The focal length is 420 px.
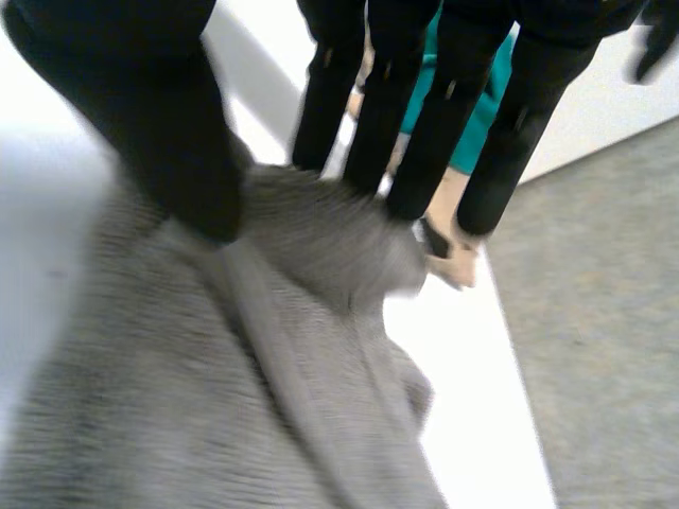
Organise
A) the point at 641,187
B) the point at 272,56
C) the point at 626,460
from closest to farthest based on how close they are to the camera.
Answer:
the point at 272,56 < the point at 626,460 < the point at 641,187

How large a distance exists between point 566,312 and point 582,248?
0.126 m

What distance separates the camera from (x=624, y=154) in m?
0.784

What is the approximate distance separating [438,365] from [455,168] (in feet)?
0.882

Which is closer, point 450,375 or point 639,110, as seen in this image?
point 450,375

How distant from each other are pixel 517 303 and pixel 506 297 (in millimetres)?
24

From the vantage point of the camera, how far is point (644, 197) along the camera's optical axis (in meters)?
0.718

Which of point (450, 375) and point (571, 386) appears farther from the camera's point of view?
point (571, 386)

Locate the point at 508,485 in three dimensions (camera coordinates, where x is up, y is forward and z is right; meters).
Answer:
(-0.240, 0.424, 0.177)

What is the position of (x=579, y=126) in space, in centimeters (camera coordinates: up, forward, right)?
(23.6, 78.5, 46.2)

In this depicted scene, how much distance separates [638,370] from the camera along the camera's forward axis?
59.6 centimetres

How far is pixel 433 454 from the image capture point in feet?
1.034

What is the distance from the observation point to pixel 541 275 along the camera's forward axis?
75.8cm

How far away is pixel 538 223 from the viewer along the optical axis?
81.8cm

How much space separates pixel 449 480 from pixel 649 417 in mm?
423

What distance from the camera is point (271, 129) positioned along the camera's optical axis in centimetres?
31.2

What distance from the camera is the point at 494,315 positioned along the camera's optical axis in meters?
0.688

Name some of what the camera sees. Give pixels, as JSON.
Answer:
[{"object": "towel", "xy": [212, 402]}]
